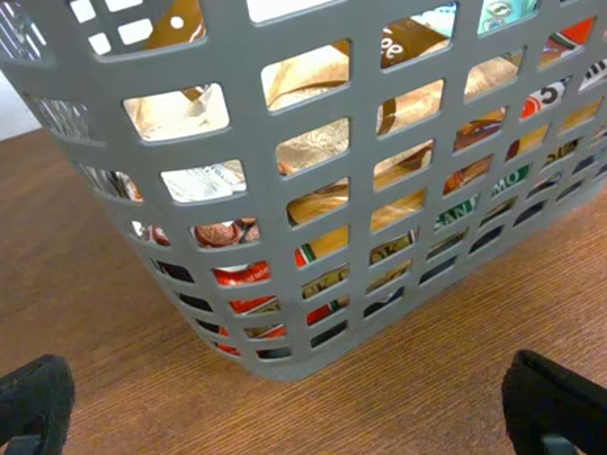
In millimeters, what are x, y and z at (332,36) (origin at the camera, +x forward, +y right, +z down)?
(102, 7, -46)

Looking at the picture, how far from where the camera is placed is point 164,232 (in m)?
0.134

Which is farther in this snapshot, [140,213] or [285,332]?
[285,332]

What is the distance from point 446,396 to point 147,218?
0.188 metres

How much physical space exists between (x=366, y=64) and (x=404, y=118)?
3.5 centimetres

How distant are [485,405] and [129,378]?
209mm

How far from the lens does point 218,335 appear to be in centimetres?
19.6

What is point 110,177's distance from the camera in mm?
139

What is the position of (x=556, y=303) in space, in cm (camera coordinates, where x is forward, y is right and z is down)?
(26.5, 15.7, 4.7)

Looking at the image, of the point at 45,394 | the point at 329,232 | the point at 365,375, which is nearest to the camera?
the point at 45,394

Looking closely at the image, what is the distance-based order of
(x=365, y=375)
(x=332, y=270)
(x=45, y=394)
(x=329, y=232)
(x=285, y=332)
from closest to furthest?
(x=45, y=394)
(x=329, y=232)
(x=332, y=270)
(x=285, y=332)
(x=365, y=375)

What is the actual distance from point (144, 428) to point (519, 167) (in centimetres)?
24.1

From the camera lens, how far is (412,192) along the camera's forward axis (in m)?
0.161

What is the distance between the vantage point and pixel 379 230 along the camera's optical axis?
169 mm

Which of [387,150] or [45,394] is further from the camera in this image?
[387,150]

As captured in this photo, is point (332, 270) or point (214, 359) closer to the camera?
point (332, 270)

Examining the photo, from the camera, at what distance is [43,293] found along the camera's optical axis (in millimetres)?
324

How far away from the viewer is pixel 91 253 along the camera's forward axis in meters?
0.350

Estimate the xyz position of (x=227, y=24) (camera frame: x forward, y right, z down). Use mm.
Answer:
(89, -16, -43)

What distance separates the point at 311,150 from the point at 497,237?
0.538ft

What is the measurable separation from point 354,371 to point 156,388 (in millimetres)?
120

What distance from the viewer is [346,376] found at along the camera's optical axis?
24.7 centimetres

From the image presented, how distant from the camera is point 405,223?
0.175 m
